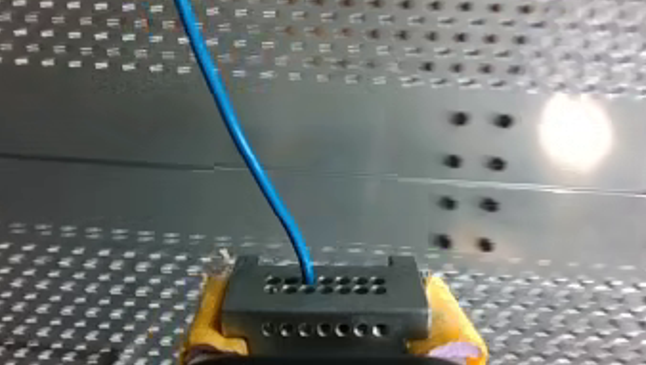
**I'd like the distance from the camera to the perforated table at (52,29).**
about 16.4 inches

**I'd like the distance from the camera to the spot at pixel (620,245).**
about 16.6 inches

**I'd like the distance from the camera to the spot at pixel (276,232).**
about 17.0 inches

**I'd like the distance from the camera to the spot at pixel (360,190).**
about 16.7 inches

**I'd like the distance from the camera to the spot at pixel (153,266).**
about 17.4 inches

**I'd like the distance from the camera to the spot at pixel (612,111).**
about 16.0 inches

